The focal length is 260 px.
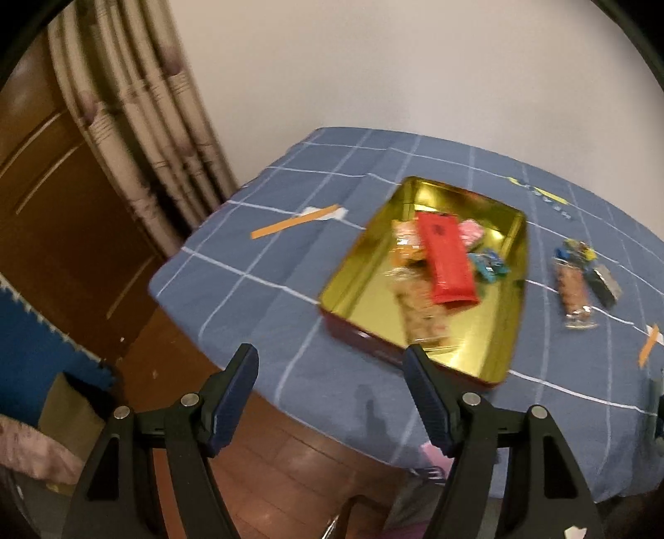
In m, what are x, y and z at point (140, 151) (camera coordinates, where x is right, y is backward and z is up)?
(-0.674, -0.631, 0.462)

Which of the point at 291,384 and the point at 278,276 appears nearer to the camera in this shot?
the point at 291,384

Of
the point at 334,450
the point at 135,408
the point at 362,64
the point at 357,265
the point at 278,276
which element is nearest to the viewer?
the point at 357,265

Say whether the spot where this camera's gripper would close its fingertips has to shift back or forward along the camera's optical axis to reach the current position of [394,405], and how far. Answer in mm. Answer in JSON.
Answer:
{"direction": "forward", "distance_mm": 74}

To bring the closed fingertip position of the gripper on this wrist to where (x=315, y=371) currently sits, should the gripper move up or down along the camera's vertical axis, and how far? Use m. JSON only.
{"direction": "down", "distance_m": 0.052}

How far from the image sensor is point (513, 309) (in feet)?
0.694

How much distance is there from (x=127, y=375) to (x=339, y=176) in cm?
118.2

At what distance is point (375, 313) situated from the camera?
0.863ft

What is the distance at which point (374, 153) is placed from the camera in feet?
1.573

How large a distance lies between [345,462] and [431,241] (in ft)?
2.145

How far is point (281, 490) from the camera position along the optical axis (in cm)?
55.4

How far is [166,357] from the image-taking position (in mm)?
860

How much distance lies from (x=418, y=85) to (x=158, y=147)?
0.829m

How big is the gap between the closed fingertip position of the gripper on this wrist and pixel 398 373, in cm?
12.2

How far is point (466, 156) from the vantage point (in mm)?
436

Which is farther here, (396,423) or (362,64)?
(362,64)

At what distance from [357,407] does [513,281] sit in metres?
0.228

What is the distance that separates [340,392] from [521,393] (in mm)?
182

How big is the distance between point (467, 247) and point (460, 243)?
0.85 inches

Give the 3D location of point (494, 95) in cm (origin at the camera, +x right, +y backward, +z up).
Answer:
(33.9, -34.0, 38.5)

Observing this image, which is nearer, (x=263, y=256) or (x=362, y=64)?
(x=263, y=256)

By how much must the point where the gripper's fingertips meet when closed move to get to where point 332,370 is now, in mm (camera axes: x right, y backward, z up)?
(2, -104, -50)

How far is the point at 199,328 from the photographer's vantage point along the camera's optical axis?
0.935ft

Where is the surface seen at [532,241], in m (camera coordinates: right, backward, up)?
(0.292, -0.283, 0.058)

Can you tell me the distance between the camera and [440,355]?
0.224 m

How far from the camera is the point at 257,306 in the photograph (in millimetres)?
292

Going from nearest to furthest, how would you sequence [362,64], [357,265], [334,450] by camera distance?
[357,265] < [362,64] < [334,450]
